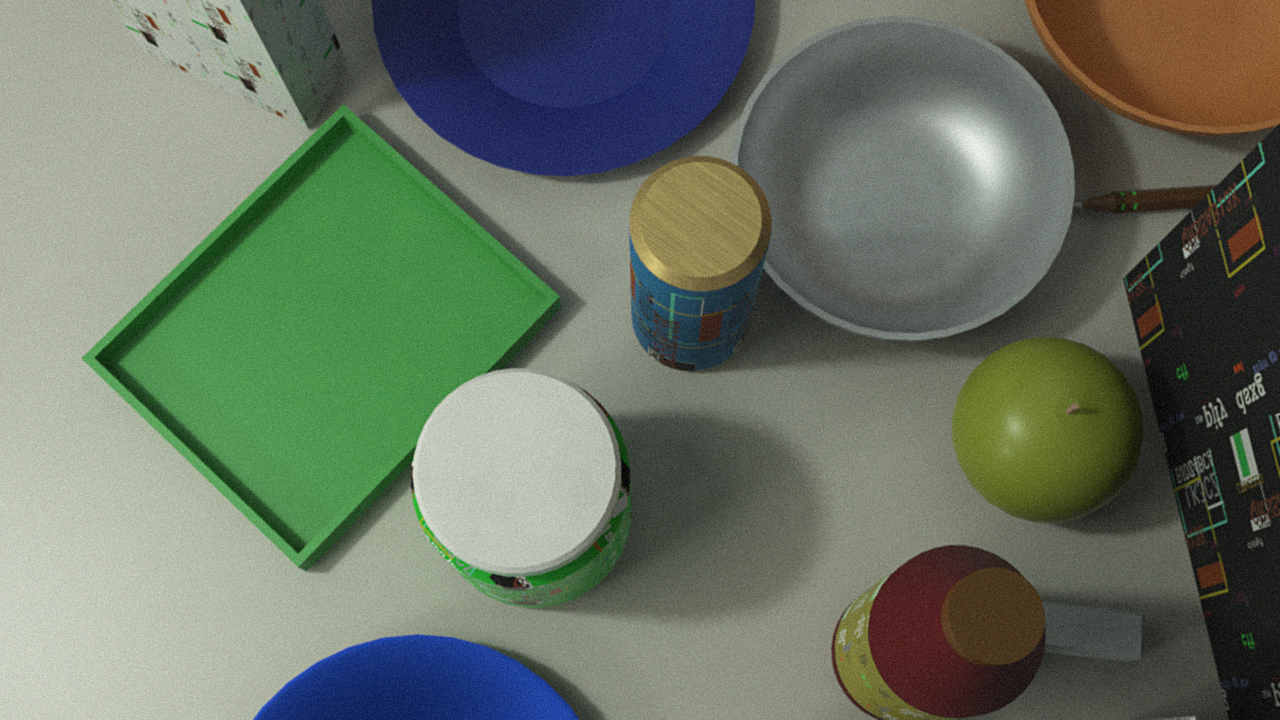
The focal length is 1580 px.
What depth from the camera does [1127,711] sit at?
67.0 centimetres

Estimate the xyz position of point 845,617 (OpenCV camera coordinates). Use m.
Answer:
(0.085, 0.106, 0.649)

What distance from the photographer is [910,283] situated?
0.711 meters

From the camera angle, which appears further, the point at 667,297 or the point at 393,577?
the point at 393,577

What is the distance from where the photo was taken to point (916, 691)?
53.7 cm

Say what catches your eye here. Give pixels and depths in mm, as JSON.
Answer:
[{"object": "block", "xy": [1093, 632], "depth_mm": 653}, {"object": "can", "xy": [696, 260], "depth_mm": 578}]

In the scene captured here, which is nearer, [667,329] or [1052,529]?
[667,329]

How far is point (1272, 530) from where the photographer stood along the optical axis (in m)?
0.595

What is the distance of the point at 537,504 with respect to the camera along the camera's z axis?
0.580m

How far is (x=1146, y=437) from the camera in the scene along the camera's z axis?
69.8 centimetres

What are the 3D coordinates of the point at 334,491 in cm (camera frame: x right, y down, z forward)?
(-13.4, 5.8, 69.0)

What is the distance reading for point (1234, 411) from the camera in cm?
61.4

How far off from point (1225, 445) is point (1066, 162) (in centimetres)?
14.0

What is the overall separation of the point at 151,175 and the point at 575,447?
275 mm

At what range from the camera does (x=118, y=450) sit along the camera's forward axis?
697 millimetres

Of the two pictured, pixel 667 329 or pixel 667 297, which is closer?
pixel 667 297

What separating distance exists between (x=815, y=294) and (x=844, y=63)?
109 millimetres

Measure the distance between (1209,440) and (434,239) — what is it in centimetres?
34.6
